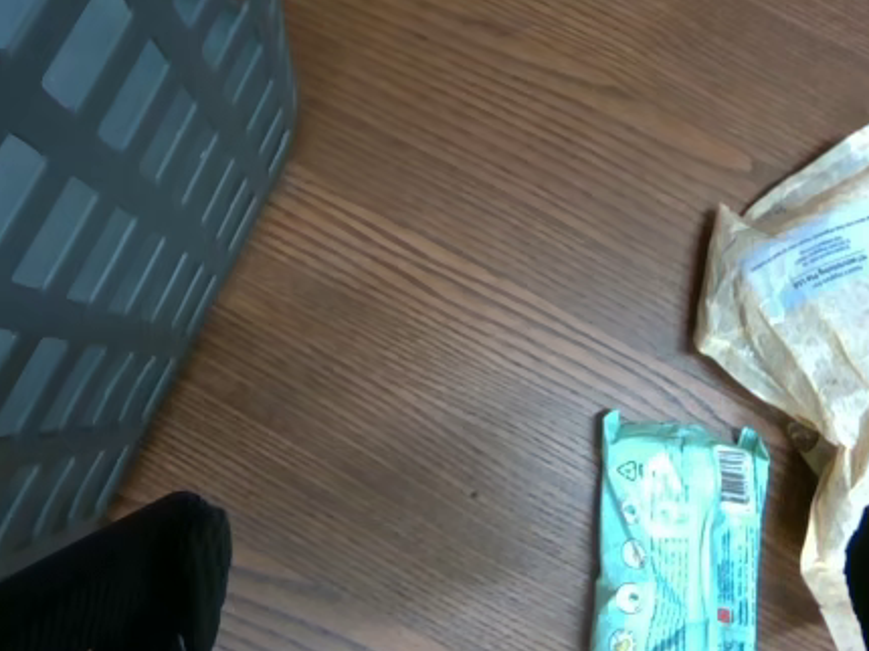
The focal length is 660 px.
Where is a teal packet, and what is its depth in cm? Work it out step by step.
Location: (682, 500)
Endpoints: (601, 536), (758, 544)
Size in the image = sqrt((758 - 601)**2 + (544 - 536)**2) = 157 px
Physical size ~ 7.0 cm
Depth = focal length * physical size / size in the image = 660 * 7.0 / 157 = 29.4 cm
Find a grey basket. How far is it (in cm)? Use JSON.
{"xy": [89, 79], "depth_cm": 13.8}
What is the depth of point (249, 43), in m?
0.21
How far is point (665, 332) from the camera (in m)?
0.33
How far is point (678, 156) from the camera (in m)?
0.35
